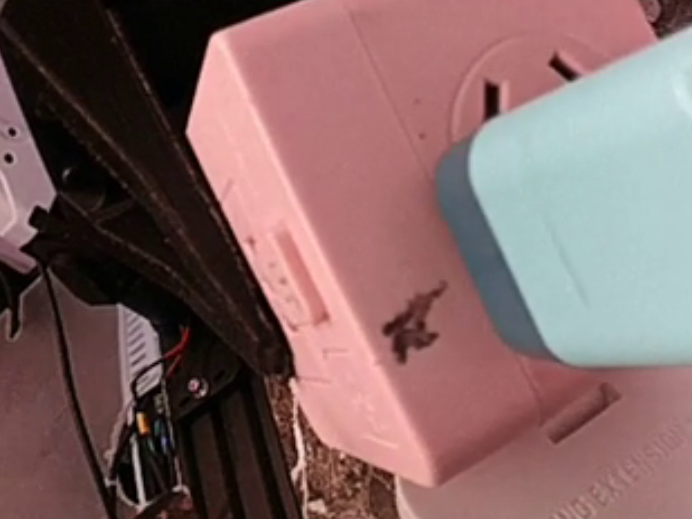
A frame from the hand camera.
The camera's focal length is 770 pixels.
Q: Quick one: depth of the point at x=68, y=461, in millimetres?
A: 587 mm.
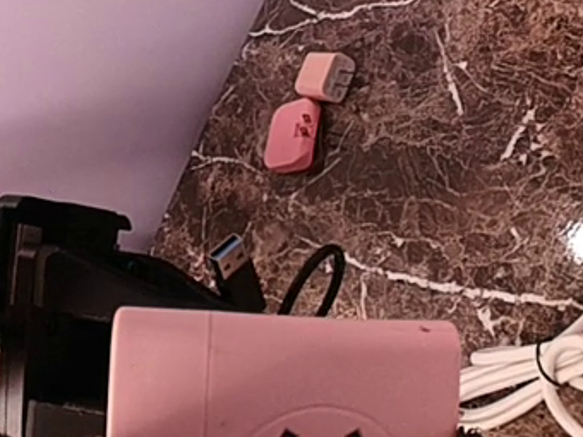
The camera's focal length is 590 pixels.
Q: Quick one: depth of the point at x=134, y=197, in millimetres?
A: 730 mm.
